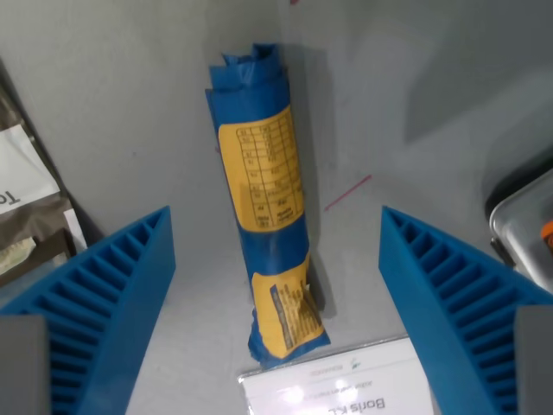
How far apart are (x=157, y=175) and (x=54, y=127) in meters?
0.051

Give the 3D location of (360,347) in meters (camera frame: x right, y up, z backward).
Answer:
(0.046, -0.075, -0.294)

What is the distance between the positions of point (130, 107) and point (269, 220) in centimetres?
8.3

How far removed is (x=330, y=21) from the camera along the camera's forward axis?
0.743ft

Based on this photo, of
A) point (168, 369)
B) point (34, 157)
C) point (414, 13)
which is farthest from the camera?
point (168, 369)

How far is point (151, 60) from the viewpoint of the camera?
0.766ft

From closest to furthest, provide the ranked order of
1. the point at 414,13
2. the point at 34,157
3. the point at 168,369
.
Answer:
1. the point at 414,13
2. the point at 34,157
3. the point at 168,369

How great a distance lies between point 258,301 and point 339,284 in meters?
0.051

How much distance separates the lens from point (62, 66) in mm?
234

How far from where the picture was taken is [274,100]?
209mm

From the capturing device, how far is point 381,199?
26.0 cm

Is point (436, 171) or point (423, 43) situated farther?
point (436, 171)

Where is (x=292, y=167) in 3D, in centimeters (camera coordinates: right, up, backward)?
(0.6, 2.0, -22.3)

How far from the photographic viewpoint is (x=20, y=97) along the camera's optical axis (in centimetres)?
24.0

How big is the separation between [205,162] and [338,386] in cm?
15.1

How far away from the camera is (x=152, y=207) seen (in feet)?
0.853

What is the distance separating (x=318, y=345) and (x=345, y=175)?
3.47 inches

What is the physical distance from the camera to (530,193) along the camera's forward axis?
0.786 feet

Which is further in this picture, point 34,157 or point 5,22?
point 34,157

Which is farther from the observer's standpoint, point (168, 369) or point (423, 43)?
point (168, 369)

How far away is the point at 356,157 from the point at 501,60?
0.076 metres

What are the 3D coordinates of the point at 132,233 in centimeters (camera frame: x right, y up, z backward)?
(-3.7, -0.5, -13.1)

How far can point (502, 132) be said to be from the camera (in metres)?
0.246
